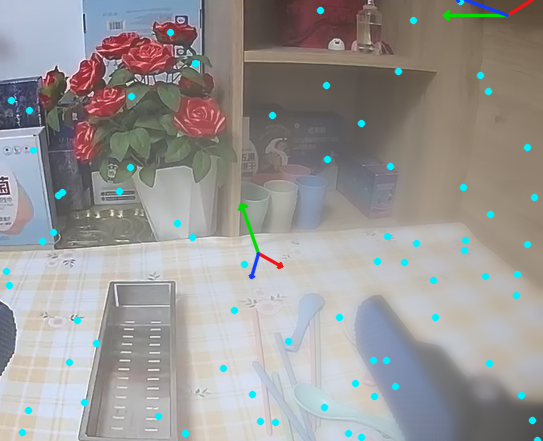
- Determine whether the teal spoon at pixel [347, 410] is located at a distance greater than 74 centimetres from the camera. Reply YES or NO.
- NO
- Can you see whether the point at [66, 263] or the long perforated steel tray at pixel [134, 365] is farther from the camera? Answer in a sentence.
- Comparing the point at [66, 263] with the long perforated steel tray at pixel [134, 365], the object at greater depth is the point at [66, 263].
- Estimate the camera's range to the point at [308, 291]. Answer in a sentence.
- Looking through the camera, the point at [308, 291] is about 68.5 centimetres away.
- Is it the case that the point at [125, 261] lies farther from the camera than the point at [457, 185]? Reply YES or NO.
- NO
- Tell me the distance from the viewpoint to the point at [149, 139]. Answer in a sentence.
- In camera coordinates, the point at [149, 139] has a depth of 59.7 centimetres.
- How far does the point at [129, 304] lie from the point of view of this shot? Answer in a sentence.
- In this image, the depth of the point at [129, 304] is roughly 60.3 centimetres.
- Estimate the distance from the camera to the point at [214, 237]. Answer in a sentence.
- From where the picture was taken, the point at [214, 237] is about 79.4 centimetres away.
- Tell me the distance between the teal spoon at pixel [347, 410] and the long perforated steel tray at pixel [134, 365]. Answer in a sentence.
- Taking depth into account, the teal spoon at pixel [347, 410] and the long perforated steel tray at pixel [134, 365] are 26.6 centimetres apart.
